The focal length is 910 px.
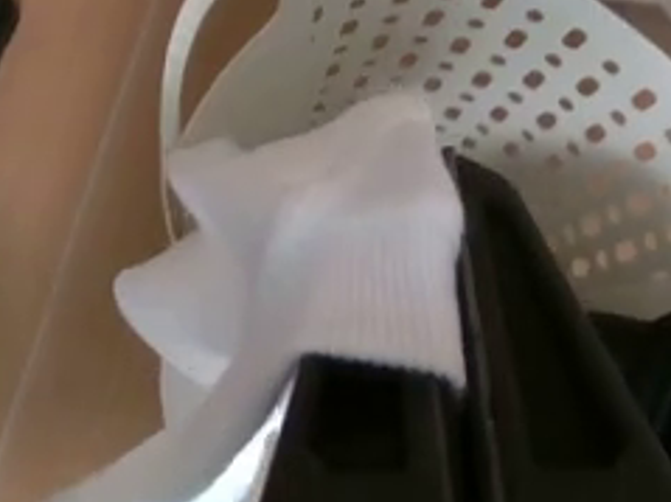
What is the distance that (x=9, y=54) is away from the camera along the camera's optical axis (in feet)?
2.779

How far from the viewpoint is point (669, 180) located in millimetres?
688

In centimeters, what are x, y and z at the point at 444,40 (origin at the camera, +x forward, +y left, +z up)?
(70.6, -8.7, 16.5)

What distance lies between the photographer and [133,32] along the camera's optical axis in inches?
34.67

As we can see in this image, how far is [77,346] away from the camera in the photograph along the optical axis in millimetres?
803

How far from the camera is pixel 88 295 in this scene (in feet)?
2.674

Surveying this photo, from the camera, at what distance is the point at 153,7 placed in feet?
2.926

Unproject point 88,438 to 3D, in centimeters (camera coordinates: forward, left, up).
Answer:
(78.9, 21.0, -16.0)

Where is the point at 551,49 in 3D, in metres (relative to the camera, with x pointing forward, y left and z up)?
(0.687, -0.166, 0.155)

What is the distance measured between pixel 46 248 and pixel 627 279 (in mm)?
502

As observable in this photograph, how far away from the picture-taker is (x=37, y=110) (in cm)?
84.1

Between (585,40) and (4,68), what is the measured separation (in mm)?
521

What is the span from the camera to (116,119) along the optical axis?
0.857 m

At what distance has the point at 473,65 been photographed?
0.734 metres
